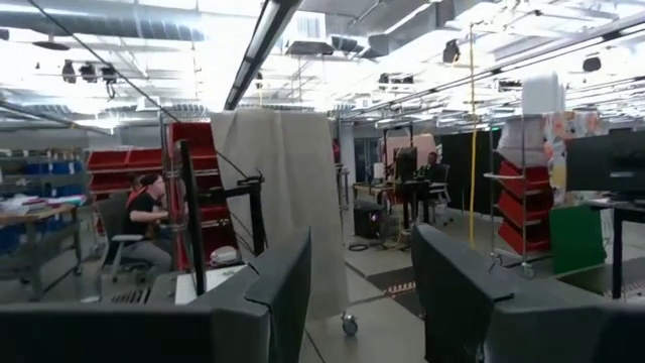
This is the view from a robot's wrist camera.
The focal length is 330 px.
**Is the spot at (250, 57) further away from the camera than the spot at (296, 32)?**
nope

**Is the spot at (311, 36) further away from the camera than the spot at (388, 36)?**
nope

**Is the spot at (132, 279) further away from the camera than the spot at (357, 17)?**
nope

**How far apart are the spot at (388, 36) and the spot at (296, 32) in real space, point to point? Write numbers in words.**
one hundred thirty-five centimetres

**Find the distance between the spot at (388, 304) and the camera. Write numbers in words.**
three hundred four centimetres

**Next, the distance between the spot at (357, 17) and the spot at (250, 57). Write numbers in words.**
one hundred sixty-six centimetres

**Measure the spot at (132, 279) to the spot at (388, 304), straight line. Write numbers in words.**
two hundred fifty-two centimetres

